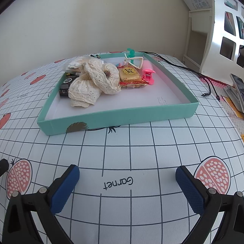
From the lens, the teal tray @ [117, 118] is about 142 mm away.
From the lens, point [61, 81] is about 218 mm away.
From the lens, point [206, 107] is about 185 mm away.
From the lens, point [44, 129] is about 132 mm away.
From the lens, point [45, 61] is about 540 mm away.
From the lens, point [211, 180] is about 92 mm away.
